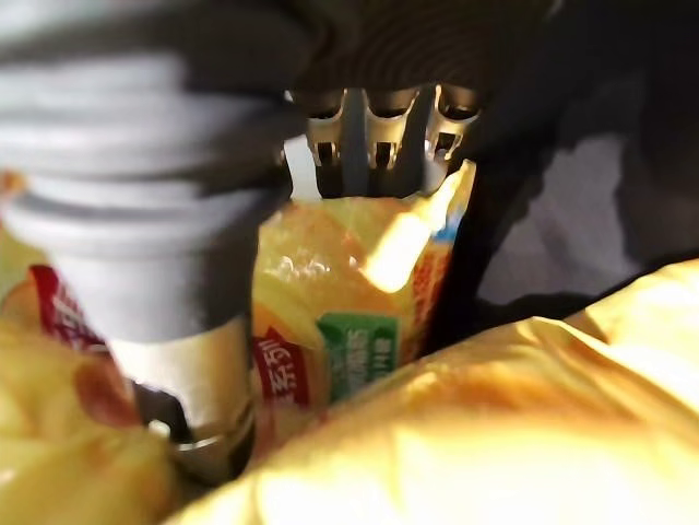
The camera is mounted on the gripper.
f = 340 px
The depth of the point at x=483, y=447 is 3.0 in.
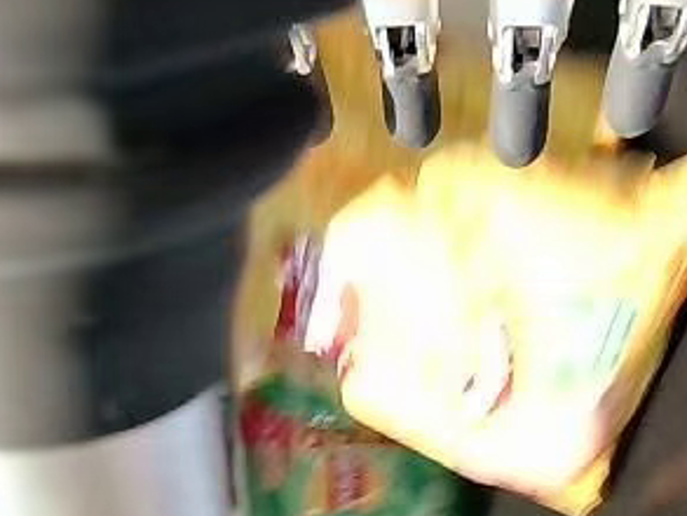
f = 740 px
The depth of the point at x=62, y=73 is 2.1 in.
